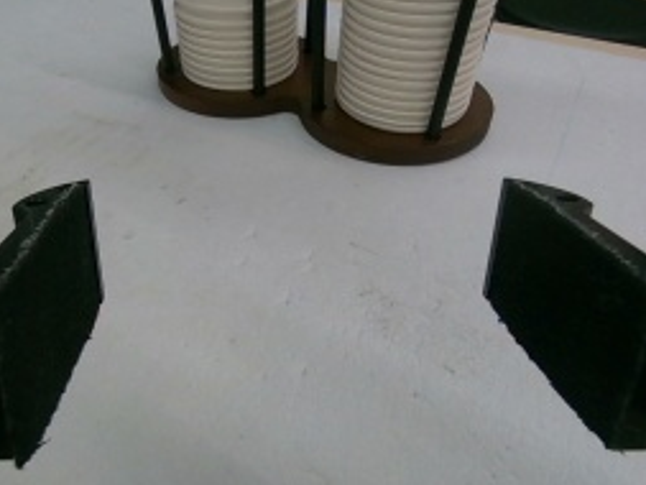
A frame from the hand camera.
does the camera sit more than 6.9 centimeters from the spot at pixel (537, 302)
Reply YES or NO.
YES
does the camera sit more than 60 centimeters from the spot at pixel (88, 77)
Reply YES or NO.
NO
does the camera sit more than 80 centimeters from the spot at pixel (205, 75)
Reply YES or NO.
NO
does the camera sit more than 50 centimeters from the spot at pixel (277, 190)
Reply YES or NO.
NO
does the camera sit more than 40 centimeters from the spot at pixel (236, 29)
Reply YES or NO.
NO
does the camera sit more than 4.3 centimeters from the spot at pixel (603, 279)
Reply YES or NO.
YES
